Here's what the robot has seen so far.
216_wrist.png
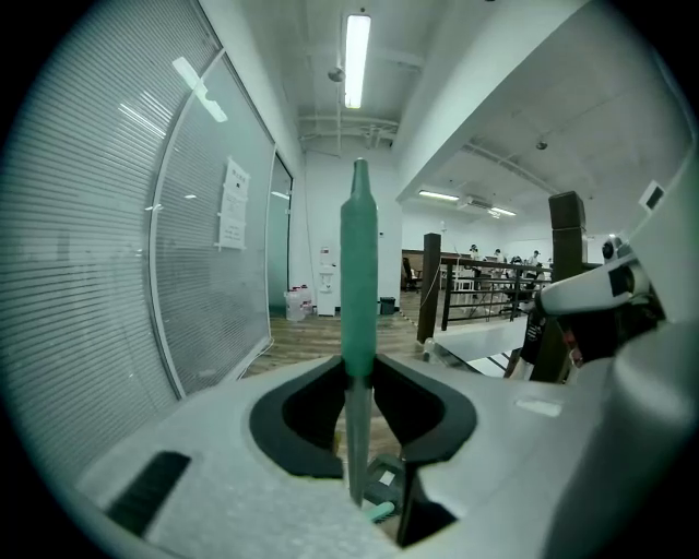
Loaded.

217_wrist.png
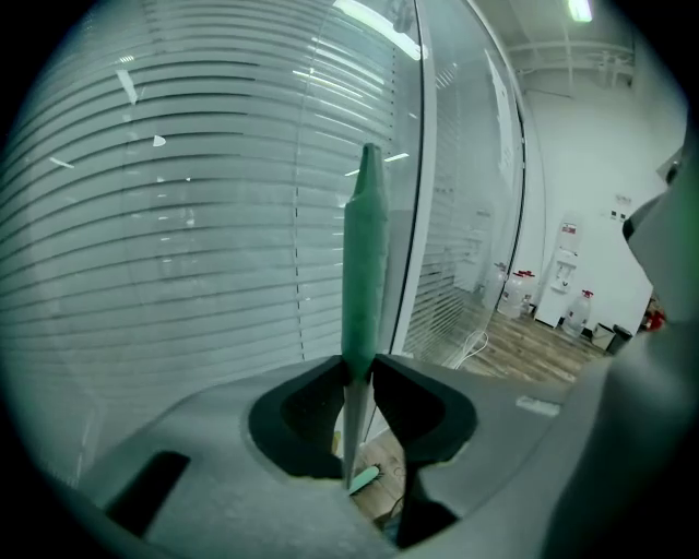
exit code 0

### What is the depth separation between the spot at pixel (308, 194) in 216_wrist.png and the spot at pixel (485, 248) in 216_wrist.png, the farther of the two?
2.17 meters

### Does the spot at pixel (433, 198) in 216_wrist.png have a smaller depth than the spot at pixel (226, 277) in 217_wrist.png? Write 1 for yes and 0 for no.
0

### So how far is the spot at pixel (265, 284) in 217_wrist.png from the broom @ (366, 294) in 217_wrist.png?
0.14 meters

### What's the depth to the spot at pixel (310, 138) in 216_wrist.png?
2.42 meters

